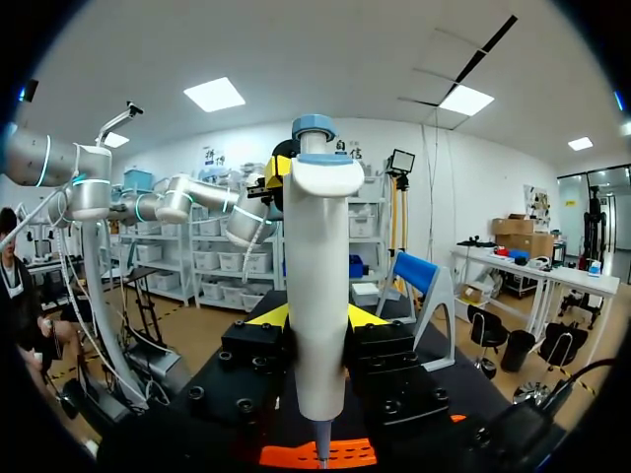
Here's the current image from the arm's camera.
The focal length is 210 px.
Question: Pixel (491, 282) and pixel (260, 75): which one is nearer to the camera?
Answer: pixel (260, 75)

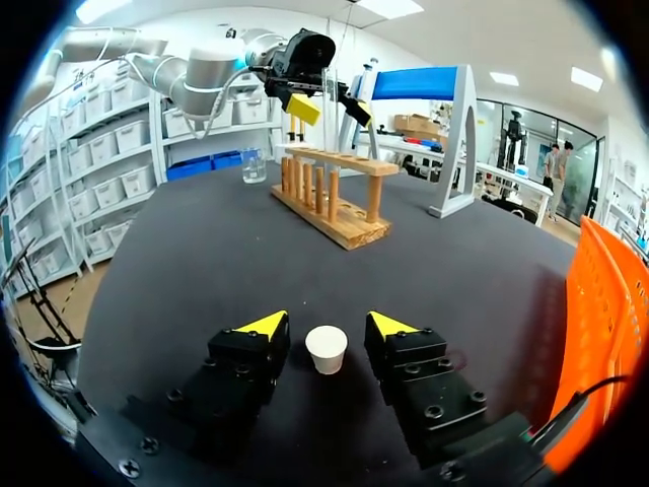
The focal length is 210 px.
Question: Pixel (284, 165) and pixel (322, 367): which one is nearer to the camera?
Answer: pixel (322, 367)

